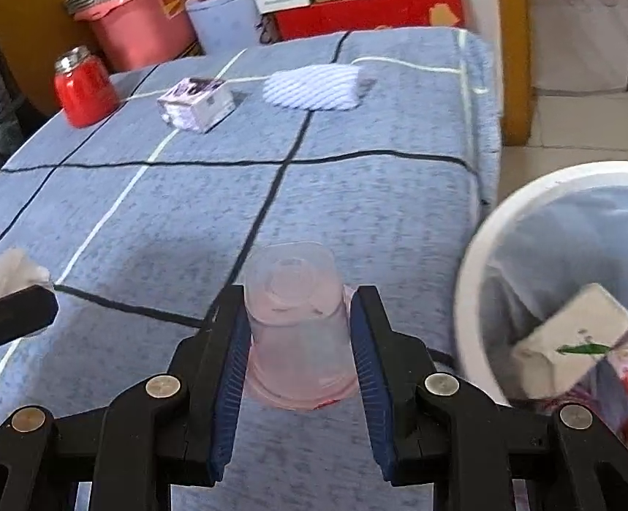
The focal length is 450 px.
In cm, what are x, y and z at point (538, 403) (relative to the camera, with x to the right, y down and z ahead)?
(15.1, 10.4, 26.7)

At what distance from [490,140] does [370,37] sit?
229 millimetres

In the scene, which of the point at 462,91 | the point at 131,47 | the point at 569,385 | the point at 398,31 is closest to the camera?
the point at 569,385

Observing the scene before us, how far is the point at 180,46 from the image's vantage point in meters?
0.955

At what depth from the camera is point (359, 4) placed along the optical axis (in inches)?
31.03

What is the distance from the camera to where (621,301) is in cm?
30.5

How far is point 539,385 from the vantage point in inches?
10.66

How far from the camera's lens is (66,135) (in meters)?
0.552

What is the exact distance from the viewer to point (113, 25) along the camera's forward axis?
843 millimetres

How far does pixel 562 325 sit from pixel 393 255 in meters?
0.138

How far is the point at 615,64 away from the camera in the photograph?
1.068 metres

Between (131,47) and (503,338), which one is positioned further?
(131,47)

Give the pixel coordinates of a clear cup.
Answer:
[297,326]

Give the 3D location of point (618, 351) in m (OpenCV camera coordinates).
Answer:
(0.219, 0.078, 0.267)

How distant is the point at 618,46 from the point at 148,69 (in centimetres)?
129.3

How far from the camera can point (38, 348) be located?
281 mm

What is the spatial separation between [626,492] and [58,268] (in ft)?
1.305

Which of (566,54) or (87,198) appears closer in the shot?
(87,198)
